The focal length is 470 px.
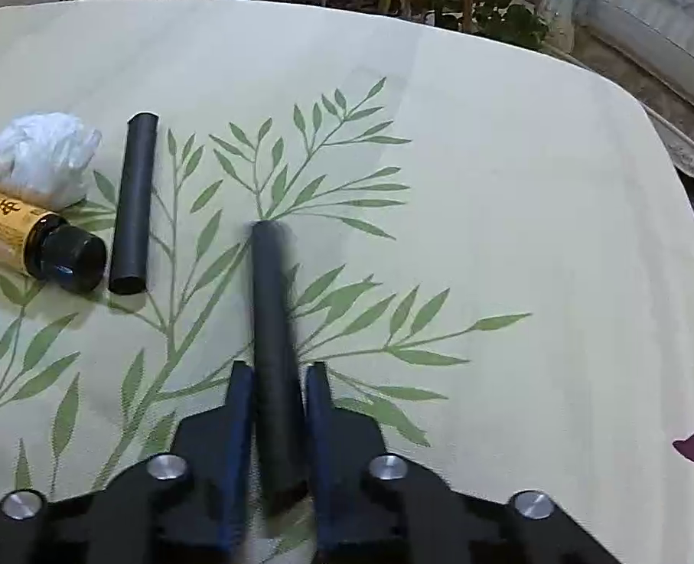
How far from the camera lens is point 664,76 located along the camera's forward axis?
1.10m

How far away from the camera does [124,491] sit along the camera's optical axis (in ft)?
0.22

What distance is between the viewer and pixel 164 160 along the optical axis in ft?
0.59

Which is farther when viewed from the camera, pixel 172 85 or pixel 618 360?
pixel 172 85

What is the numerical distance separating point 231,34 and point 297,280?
0.19 m

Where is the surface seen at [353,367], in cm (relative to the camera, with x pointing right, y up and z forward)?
(0.2, -2.4, 13.4)

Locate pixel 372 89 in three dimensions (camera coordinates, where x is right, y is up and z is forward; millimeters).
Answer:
(15, 97, 226)

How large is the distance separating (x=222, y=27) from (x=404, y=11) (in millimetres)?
1170

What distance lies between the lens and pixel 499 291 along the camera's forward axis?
15.4 cm

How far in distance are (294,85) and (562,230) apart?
5.72 inches

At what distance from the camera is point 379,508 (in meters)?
0.07

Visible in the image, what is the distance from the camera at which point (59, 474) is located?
0.10 m

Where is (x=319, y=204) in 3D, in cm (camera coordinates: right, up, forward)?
(-1.0, 2.8, 17.2)

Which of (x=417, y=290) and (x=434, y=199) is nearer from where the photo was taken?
(x=417, y=290)

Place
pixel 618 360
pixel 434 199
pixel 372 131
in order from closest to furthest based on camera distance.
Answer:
pixel 618 360 < pixel 434 199 < pixel 372 131

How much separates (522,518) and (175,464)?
0.06 metres

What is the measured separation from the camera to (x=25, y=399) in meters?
0.11

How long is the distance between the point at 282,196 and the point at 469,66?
15.9 cm

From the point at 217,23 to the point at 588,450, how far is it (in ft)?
1.00

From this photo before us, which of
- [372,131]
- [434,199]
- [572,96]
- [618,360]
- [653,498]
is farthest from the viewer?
[572,96]

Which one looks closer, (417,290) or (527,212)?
(417,290)

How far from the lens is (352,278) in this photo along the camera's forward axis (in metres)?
0.15

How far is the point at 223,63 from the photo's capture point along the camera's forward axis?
0.765 ft
